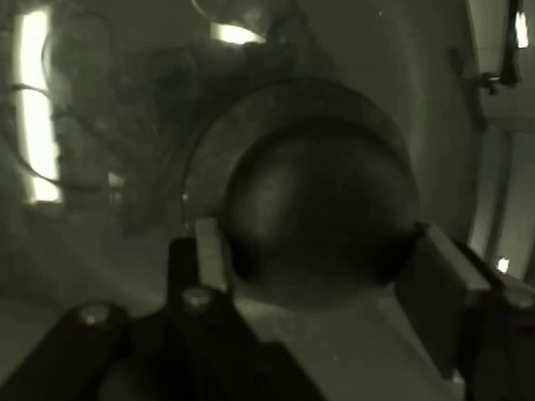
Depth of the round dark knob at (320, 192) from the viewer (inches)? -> 6.1 in
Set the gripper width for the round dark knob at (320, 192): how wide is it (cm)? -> 4.7 cm
